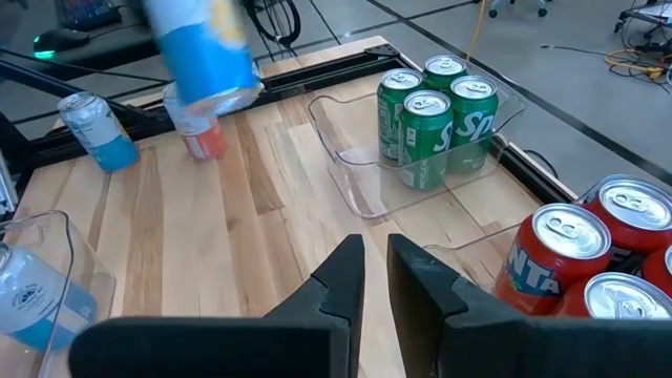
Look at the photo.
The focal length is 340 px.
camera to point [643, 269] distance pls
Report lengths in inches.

roughly 9.9 in

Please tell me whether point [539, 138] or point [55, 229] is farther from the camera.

point [539, 138]

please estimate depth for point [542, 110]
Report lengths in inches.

roughly 82.2 in

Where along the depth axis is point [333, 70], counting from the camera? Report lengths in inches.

roughly 29.6 in

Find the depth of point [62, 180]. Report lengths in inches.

roughly 23.1 in

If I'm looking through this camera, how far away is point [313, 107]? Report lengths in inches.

roughly 26.1 in

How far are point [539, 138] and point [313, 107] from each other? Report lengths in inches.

roughly 67.2 in

